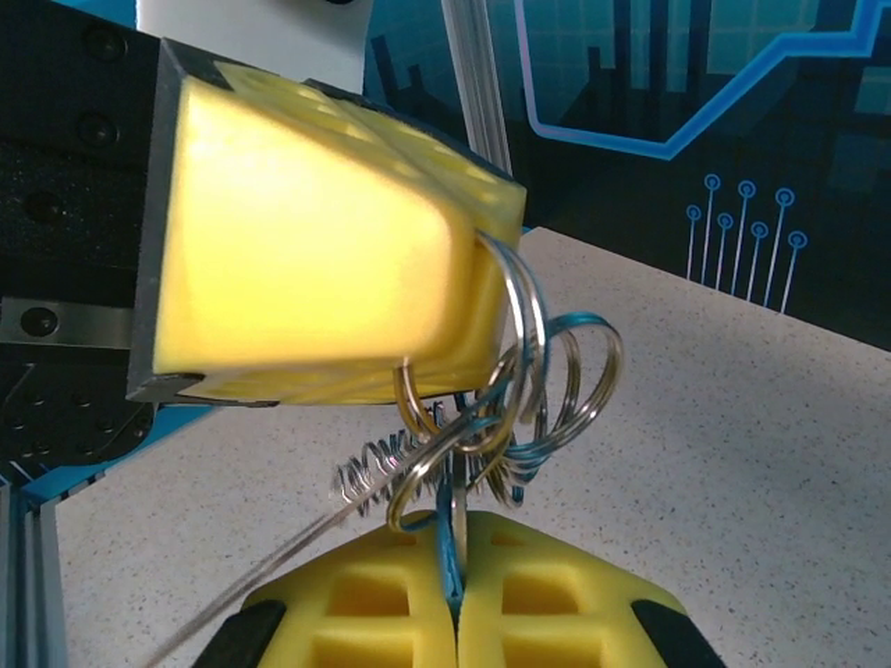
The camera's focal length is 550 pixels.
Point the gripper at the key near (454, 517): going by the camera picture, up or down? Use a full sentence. In the wrist camera frame, the gripper points at the key near (454, 517) by going up.
